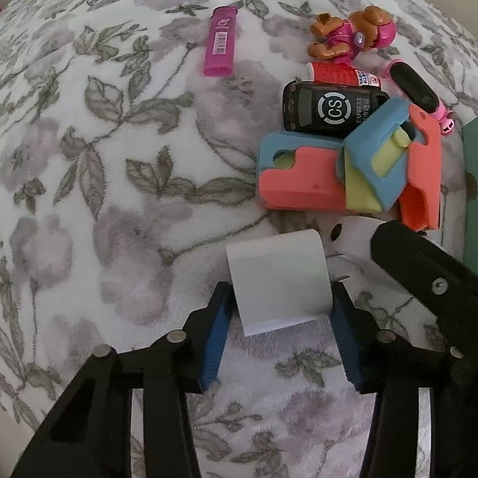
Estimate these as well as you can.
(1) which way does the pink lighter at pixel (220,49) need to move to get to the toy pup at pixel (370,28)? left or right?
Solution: right
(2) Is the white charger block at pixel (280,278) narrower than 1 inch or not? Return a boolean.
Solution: false
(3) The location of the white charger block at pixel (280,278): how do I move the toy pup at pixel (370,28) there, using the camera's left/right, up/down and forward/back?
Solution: left 2.7 inches / down 6.8 inches / back 1.6 inches
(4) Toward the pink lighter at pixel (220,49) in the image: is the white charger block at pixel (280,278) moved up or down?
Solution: up
